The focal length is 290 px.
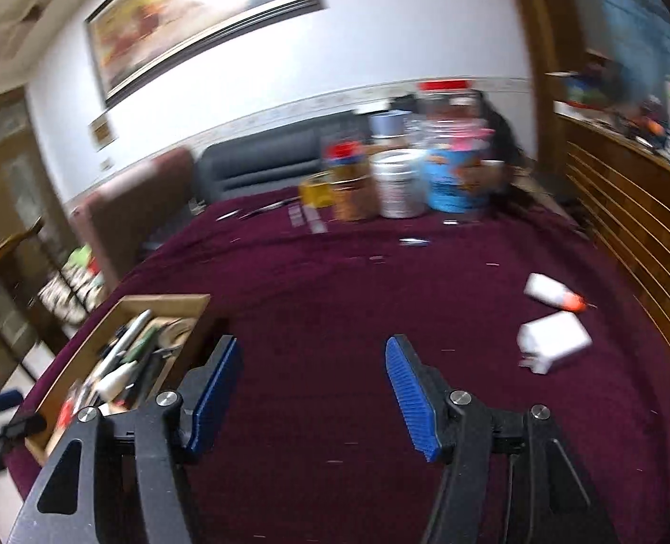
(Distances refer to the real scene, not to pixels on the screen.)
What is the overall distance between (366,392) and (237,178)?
62.74 inches

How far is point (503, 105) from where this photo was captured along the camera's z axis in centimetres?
132.4

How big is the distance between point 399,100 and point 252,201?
1.121m

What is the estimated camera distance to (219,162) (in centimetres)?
156.5

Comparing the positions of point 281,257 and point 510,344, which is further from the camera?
point 281,257

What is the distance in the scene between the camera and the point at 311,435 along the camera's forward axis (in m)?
0.219

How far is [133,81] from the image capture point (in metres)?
1.434

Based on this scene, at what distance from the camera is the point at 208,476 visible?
0.189m

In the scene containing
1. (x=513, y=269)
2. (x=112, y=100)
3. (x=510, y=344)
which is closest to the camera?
(x=510, y=344)

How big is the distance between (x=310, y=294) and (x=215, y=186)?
1505 millimetres

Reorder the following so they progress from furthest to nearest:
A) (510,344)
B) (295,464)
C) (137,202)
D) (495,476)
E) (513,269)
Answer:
(137,202), (513,269), (510,344), (295,464), (495,476)

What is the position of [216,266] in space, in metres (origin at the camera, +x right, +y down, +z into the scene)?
(-0.212, -0.010, 0.494)

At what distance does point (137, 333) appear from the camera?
1.183ft

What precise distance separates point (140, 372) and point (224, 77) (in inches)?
72.72

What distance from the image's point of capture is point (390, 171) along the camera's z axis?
1.502 feet

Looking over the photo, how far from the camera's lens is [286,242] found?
0.511 m

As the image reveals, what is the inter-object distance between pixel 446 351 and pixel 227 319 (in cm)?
27.2

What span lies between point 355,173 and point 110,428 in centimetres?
47.3

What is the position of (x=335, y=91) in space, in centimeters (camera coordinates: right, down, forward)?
(1.7, -104.7, 146.5)

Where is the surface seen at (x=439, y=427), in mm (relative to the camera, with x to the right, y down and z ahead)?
(29, 42, 68)

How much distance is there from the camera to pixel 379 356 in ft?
0.907

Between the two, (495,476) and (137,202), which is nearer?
(495,476)

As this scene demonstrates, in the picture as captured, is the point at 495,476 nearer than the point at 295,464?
Yes
